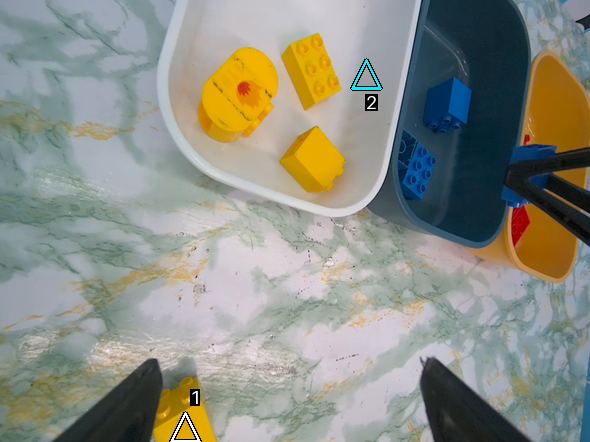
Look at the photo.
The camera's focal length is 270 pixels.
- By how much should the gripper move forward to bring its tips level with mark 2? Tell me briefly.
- 21.9 cm ahead.
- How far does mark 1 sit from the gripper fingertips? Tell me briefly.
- Close to 13.4 cm.
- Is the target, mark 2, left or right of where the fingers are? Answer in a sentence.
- For mark 2, it's right.
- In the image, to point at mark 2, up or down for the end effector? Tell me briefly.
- Looks like up.
